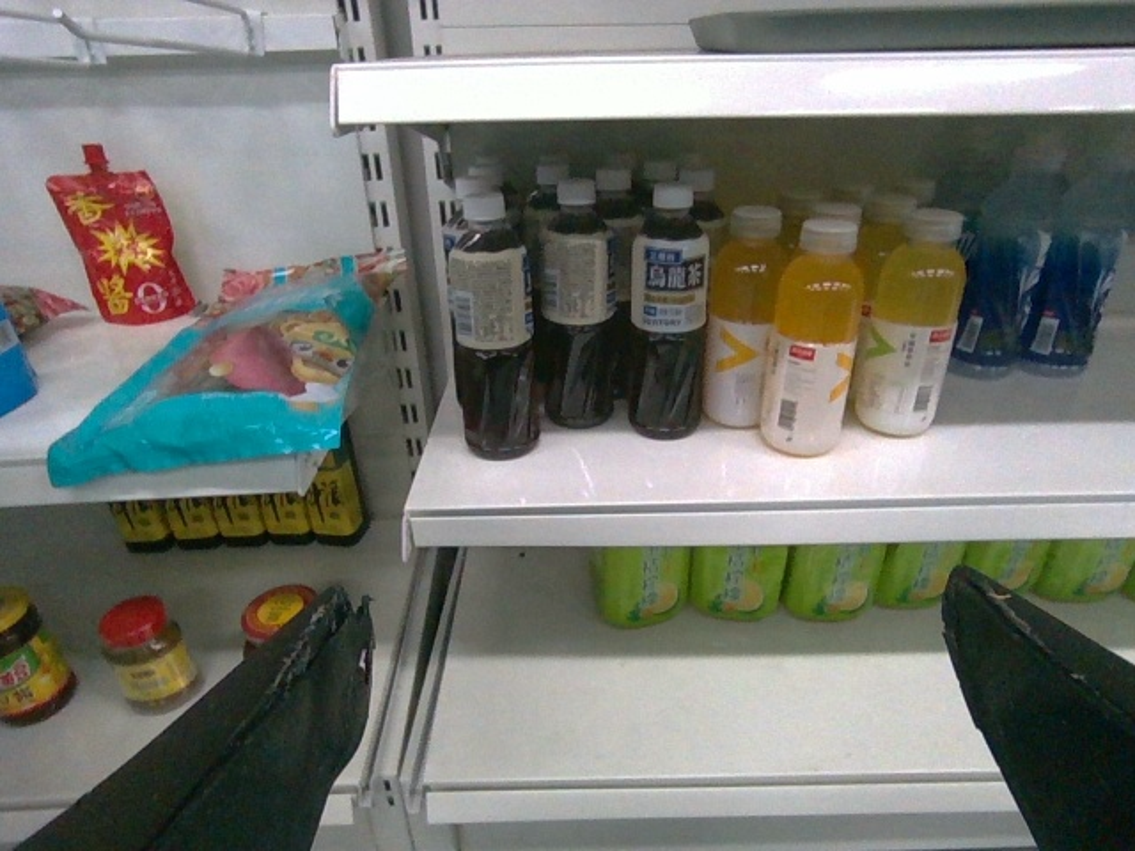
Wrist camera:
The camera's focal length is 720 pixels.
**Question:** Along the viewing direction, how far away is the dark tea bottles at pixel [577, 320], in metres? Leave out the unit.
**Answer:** 0.598

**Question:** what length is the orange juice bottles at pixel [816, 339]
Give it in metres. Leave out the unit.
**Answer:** 0.188

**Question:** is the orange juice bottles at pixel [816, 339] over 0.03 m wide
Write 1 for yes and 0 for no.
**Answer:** 1

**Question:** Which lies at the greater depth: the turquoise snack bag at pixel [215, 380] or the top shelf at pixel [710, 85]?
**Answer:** turquoise snack bag

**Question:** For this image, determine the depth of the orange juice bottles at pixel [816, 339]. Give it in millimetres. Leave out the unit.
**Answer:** 544

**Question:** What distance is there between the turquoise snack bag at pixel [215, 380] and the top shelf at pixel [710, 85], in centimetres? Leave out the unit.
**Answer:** 39.5

